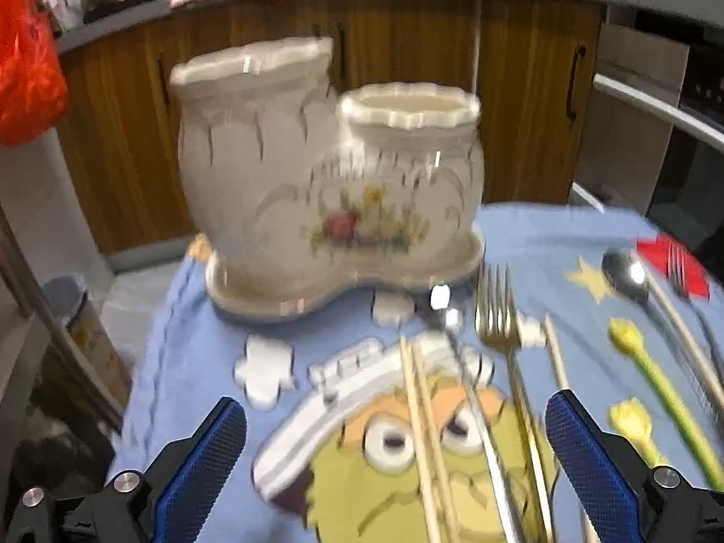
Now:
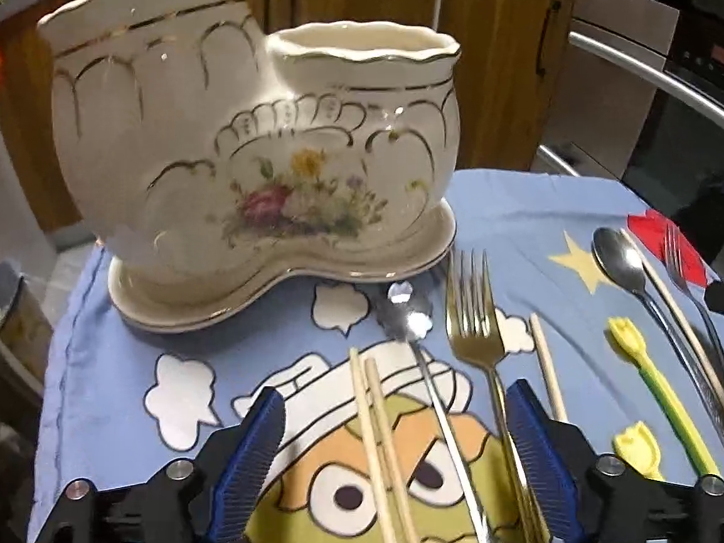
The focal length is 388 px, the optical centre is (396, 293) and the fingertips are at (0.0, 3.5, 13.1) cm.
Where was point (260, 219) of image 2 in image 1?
[337, 236]
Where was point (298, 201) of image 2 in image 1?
[366, 223]
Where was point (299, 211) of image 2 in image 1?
[366, 231]
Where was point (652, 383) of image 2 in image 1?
[647, 371]
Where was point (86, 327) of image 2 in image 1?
[183, 314]
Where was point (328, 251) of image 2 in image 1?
[385, 260]
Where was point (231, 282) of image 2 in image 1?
[312, 282]
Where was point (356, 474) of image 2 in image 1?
[400, 425]
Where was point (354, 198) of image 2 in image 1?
[406, 221]
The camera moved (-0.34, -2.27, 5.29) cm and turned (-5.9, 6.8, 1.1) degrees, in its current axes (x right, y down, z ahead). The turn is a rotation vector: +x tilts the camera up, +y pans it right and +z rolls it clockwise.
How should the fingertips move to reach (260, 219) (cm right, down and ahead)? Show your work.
In image 1: (337, 236)
Lens distortion: too large to triangulate
Depth by eye: about 14.1 cm
Right of the camera: about -5.3 cm
Down from the camera: about -2.8 cm
From the fingertips = (right, down, depth) - fingertips = (-5.3, -2.8, 14.1) - (0.0, 3.5, 13.1) = (-5.3, -6.3, 1.0) cm
Between the fingers? no
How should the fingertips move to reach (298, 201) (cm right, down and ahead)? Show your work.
In image 1: (366, 223)
Lens distortion: too large to triangulate
Depth by eye: about 14.1 cm
Right of the camera: about -3.7 cm
Down from the camera: about -3.5 cm
From the fingertips = (right, down, depth) - fingertips = (-3.7, -3.5, 14.1) - (0.0, 3.5, 13.1) = (-3.7, -7.0, 1.0) cm
Between the fingers? no
